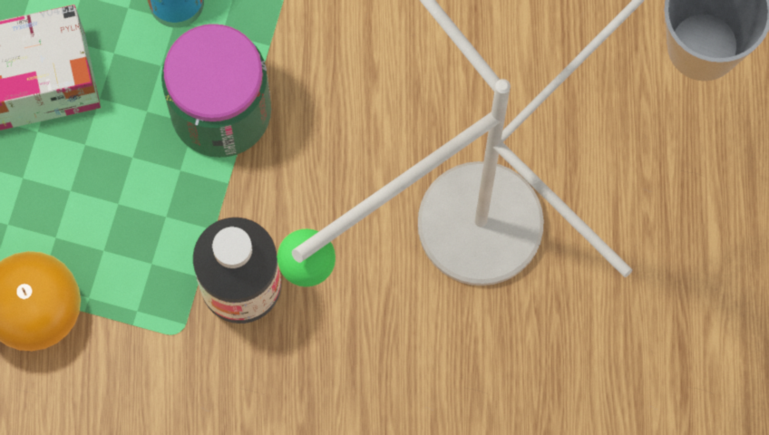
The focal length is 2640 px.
Query: will need to grip the jar, how wide is it
Result: around 0.3 ft
Query: From the camera's point of view, which is nearer: the ball or the cup?
Result: the ball
Query: If I'm looking through this camera, how far away is the bottle at [237, 269]?
Result: around 6.8 ft
Query: Work out how far the cup at [713, 34] is from the bottle at [237, 269].
Result: around 1.4 ft
Query: distance from camera to the jar?
Result: around 6.9 ft
